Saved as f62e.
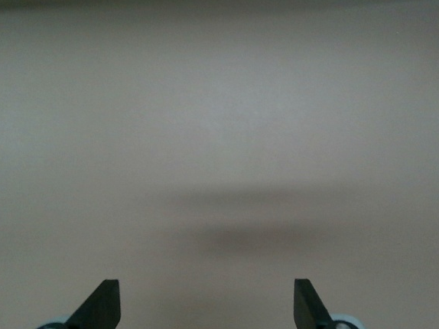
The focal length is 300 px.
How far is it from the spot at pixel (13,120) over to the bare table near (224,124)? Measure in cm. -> 37.4 centimetres
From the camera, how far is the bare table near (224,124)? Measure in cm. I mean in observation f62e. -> 50.7 centimetres
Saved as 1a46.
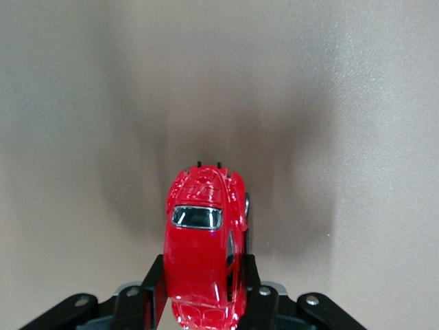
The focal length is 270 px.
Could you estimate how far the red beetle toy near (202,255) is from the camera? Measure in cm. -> 13.2 centimetres
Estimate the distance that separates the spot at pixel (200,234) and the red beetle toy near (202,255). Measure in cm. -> 1.1 centimetres
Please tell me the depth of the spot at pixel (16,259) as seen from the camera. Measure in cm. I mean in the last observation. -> 22.6 centimetres
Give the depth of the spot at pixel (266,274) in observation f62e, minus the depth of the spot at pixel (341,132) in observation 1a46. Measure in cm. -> 37.5 centimetres
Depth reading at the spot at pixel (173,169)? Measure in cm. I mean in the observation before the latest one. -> 51.7 centimetres
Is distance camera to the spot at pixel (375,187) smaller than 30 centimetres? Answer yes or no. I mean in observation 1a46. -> Yes
